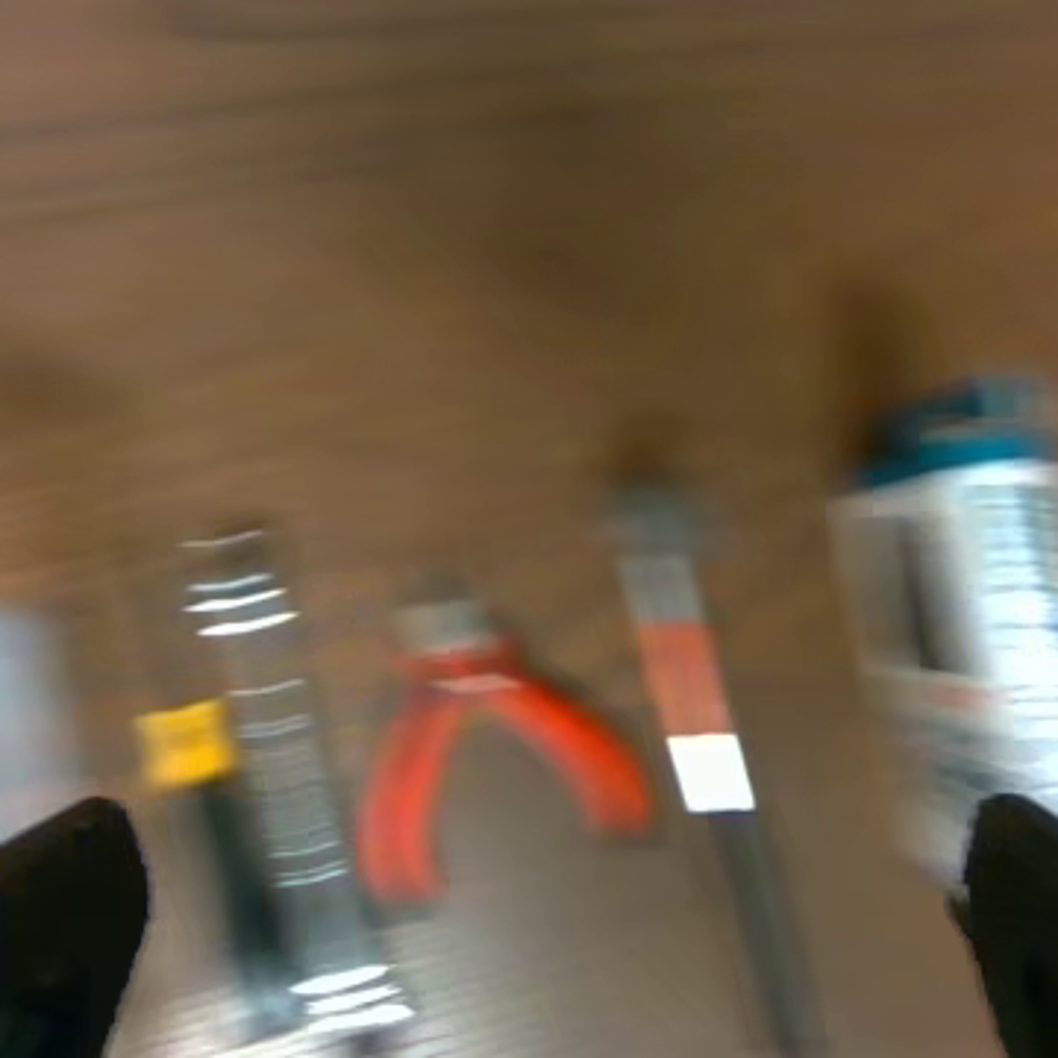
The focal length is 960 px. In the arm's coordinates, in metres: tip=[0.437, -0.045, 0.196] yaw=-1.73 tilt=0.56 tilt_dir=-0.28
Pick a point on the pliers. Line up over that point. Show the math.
Pliers: pixel (468, 674)
Where the gripper would land: (489, 718)
Error right in the picture ≈ -0.007 m
Error up in the picture ≈ 0.014 m
Picture right, in the arm's axes = (cos(yaw), sin(yaw)) = (cos(-1.73), sin(-1.73)) = (-0.159, -0.987)
Picture up, in the arm's axes = (-sin(yaw), cos(yaw)) = (0.987, -0.159)
Move = error right × picture right + error up × picture up = -0.007 × (-0.159, -0.987) + 0.014 × (0.987, -0.159) = (0.015, 0.005) m
Target = tip + move = (0.437, -0.045) + (0.015, 0.005) = (0.452, -0.040) m
Length of the move = √(0.015² + 0.005²) = 0.016 m
Lined up before moving (within 0.02 m)? 0.016 < 0.02, so yes
